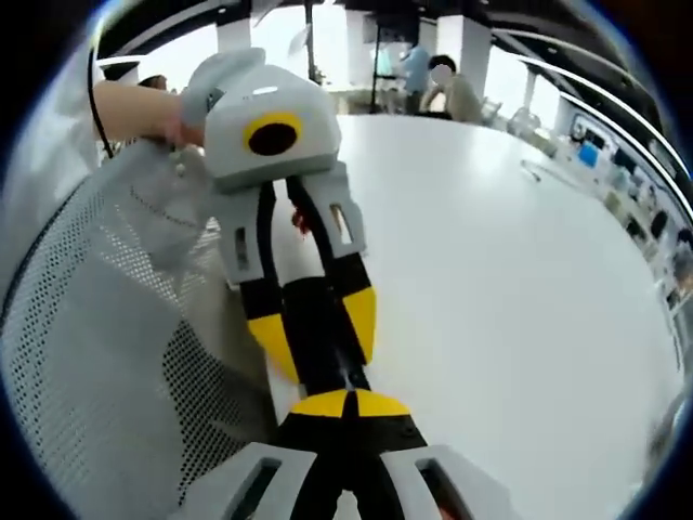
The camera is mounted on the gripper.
Please identify which of the remote @ 331,363 and the white table @ 487,283 is nearest the camera. The remote
Camera-to-point 382,173 range, in centimetres? 32.4 centimeters
Looking at this photo, what's the depth of point 262,179, in centimetres? 11.0 centimeters
